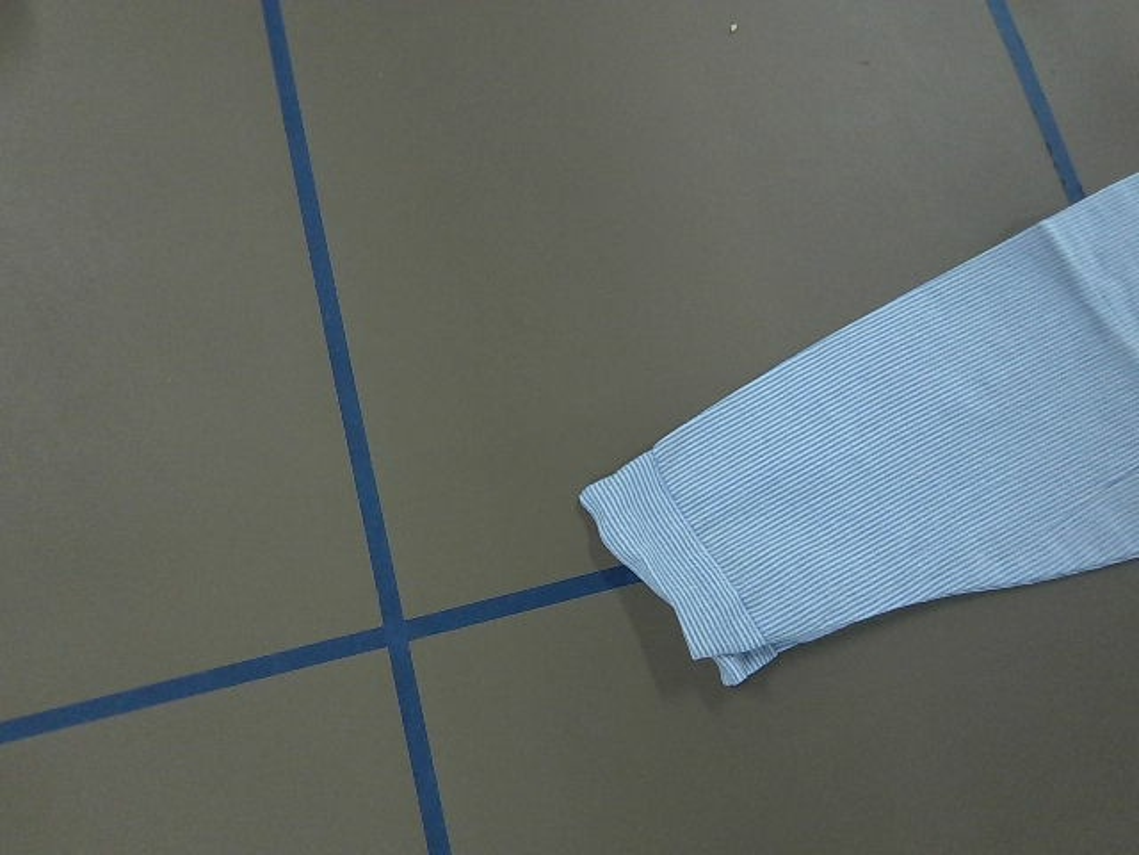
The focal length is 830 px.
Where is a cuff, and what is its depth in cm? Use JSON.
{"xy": [687, 576], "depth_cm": 39.3}
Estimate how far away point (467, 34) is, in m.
0.464
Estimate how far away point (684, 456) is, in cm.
41.3
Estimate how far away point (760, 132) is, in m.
0.452
